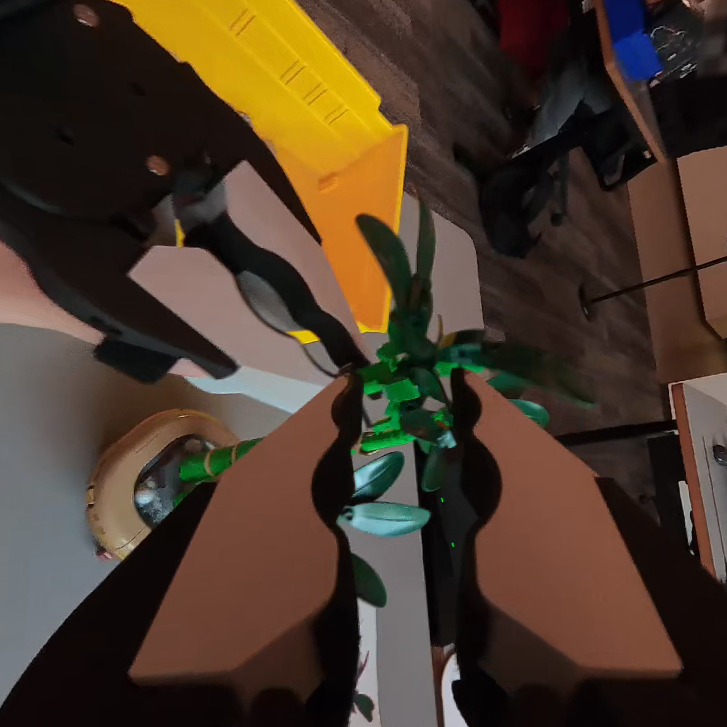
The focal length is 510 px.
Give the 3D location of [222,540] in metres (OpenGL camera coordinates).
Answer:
(-0.022, -0.029, -0.082)

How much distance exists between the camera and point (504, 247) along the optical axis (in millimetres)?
2391

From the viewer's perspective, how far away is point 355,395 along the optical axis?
129 millimetres

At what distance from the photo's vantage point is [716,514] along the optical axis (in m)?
1.416

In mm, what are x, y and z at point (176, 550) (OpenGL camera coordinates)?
(-29, -30, -81)

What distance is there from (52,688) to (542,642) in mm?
61

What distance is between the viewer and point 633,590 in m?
0.066

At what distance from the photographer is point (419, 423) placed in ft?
0.624

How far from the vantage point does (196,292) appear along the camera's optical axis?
6.58 inches

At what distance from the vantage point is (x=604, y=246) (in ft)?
12.413

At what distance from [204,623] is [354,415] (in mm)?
67

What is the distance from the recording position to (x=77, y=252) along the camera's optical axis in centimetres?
14.9

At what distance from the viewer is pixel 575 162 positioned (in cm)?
360.1

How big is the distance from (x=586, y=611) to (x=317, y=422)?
0.066 metres

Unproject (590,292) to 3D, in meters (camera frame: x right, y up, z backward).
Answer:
(1.525, 0.445, -3.313)
